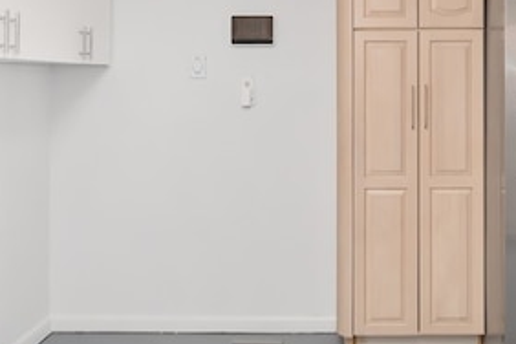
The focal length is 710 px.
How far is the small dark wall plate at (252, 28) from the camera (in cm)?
375.8
